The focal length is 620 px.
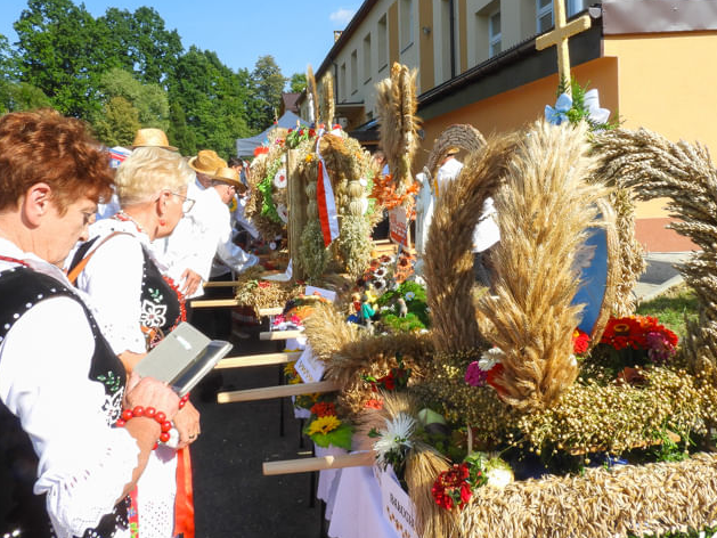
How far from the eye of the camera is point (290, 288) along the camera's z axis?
5185 mm

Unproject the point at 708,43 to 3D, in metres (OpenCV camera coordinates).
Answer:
(3.96, -2.55, 6.81)

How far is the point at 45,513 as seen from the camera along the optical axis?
138 cm

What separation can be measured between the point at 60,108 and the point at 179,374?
48954 mm

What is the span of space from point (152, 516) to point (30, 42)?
173ft

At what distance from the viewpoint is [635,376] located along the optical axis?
2016 millimetres

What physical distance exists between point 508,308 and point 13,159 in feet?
4.25

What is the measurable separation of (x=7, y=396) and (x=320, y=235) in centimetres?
373

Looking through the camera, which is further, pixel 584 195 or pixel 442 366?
pixel 442 366

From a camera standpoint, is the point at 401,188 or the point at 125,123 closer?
the point at 401,188

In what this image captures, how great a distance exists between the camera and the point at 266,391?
300cm

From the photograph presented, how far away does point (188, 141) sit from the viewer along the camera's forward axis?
4868 centimetres

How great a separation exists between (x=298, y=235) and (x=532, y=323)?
3.67 m

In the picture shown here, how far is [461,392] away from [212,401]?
174 inches

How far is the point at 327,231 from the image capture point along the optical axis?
15.1 feet

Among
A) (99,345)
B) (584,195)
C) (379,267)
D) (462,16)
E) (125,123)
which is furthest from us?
(125,123)

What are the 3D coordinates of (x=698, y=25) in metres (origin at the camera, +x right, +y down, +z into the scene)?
(3.81, -2.73, 6.74)

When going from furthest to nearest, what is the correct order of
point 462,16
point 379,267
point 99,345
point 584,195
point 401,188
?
point 462,16 → point 401,188 → point 379,267 → point 584,195 → point 99,345

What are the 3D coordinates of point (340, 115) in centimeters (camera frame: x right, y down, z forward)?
(-71, -603, 2420)

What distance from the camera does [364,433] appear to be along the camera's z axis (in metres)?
2.52

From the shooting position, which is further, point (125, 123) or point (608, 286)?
point (125, 123)

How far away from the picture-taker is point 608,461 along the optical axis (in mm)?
1922

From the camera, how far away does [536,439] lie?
1811 millimetres
